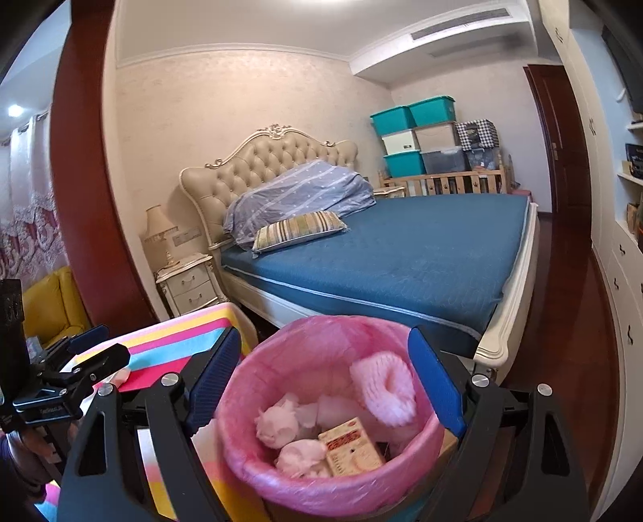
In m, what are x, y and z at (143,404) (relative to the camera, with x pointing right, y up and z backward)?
(-0.064, -0.049, -0.060)

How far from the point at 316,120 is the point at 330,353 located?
294.0cm

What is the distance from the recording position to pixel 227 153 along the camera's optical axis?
2035mm

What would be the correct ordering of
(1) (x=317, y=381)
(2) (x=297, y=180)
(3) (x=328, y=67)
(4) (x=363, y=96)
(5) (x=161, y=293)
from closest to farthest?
(1) (x=317, y=381), (5) (x=161, y=293), (2) (x=297, y=180), (3) (x=328, y=67), (4) (x=363, y=96)

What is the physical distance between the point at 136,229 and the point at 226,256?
2.780 feet

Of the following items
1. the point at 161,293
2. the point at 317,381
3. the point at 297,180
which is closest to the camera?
the point at 317,381

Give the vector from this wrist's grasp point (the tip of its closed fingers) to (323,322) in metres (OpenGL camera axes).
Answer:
(-0.002, -0.038, -0.196)

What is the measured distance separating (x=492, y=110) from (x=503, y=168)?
1217mm

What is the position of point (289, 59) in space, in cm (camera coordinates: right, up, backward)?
(-42.7, 256.4, -226.1)

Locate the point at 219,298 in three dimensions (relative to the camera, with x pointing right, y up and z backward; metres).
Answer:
(-0.811, -0.253, -1.802)

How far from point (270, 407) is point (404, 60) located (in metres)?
3.971

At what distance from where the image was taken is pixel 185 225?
74.25 inches

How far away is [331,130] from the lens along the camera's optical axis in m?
2.759

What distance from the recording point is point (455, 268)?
69.4 centimetres

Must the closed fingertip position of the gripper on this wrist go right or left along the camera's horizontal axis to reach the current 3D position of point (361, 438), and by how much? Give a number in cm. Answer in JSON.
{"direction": "right", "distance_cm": 4.0}

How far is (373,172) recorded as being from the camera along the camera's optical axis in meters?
3.228

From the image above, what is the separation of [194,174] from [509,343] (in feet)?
7.409

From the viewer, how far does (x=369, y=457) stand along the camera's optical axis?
0.198 m

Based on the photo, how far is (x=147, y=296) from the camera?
805 millimetres

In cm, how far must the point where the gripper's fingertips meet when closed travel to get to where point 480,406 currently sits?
8.7

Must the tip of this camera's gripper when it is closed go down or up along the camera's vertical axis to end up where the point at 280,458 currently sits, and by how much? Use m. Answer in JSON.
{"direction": "down", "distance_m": 0.176}

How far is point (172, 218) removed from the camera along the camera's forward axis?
1.803 meters

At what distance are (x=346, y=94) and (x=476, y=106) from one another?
191.2 centimetres

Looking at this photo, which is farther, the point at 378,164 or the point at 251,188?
the point at 378,164

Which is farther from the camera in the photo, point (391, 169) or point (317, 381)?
point (391, 169)

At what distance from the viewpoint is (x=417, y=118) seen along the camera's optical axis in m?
2.584

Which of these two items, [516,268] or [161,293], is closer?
[516,268]
